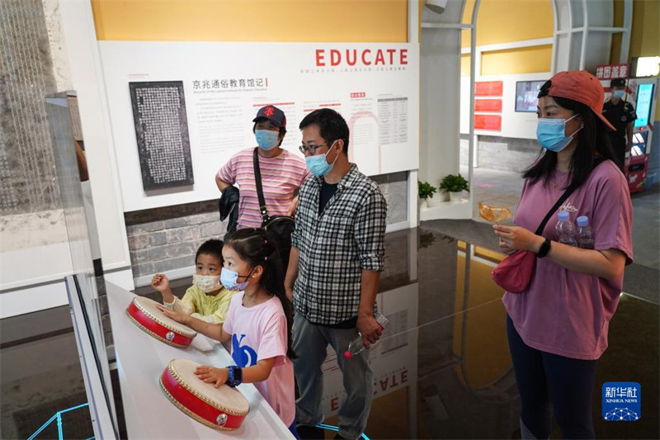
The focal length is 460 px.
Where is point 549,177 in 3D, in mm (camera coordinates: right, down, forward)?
(802, -154, 1688)

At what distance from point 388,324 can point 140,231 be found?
2437 millimetres

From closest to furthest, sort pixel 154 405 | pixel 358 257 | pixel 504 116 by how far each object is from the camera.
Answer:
pixel 154 405
pixel 358 257
pixel 504 116

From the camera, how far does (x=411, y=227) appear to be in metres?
5.96

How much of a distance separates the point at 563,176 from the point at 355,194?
30.6 inches

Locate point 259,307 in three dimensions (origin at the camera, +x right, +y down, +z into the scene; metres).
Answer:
(-0.24, 0.30, 1.55)

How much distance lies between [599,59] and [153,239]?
7872 mm

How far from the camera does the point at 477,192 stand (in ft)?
27.0

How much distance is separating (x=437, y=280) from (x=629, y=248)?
285cm

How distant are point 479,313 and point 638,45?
23.4ft

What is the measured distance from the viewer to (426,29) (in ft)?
19.7

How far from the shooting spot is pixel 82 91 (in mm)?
478

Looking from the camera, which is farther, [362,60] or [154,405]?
[362,60]

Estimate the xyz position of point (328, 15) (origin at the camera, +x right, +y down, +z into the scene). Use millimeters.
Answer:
(-13, -2176, 4898)

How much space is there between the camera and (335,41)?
499 cm

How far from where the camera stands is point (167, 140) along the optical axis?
13.8 ft

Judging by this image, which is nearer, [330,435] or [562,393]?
[562,393]

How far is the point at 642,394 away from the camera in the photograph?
2.62 meters

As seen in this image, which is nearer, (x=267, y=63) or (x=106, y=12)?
(x=106, y=12)

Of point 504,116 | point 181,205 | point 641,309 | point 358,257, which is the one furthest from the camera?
point 504,116

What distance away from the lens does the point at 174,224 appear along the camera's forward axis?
14.6 feet

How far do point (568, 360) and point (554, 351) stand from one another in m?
0.05

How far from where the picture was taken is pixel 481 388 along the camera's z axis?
2.73 metres
